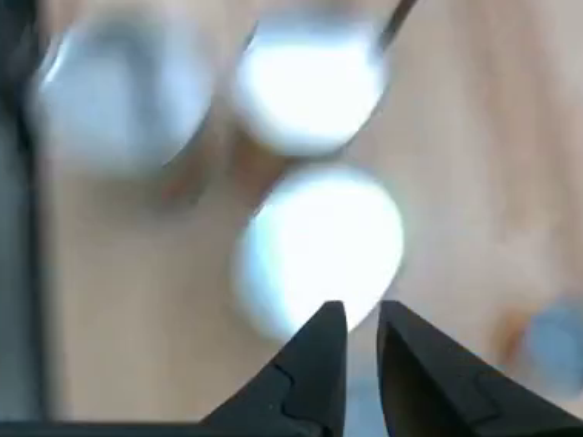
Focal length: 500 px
The spot at pixel x=479, y=310 sits 0.364 m from the camera.
The distance from the camera to the spot at pixel x=563, y=148 comes out to 0.411 m.
Between the spot at pixel x=405, y=243 and the spot at pixel x=442, y=351, the one that lies farther from the camera is the spot at pixel x=405, y=243.
From the viewpoint of this photo, the spot at pixel x=233, y=243 is 0.334 m away.
